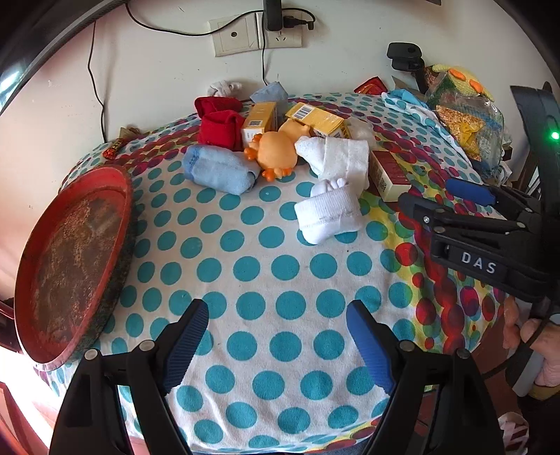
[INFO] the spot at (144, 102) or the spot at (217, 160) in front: spot at (217, 160)
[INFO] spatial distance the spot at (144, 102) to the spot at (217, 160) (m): 0.299
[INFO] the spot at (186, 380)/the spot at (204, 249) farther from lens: spot at (204, 249)
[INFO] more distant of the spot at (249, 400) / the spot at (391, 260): spot at (391, 260)
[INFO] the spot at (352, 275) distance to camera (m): 0.181
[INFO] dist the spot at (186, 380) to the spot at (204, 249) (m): 0.125
